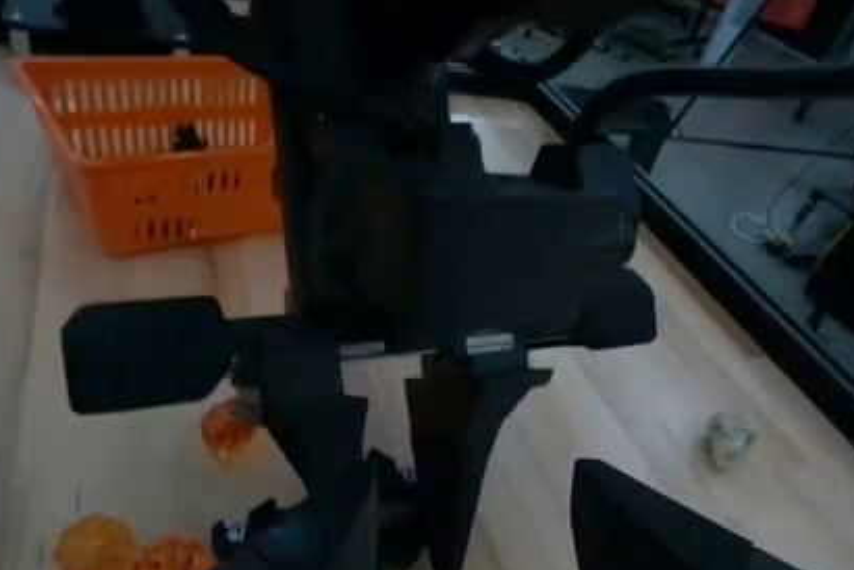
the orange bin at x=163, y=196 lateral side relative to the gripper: left
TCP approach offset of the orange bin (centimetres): 23.2
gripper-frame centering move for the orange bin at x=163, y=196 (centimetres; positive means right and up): -12.7, 2.2
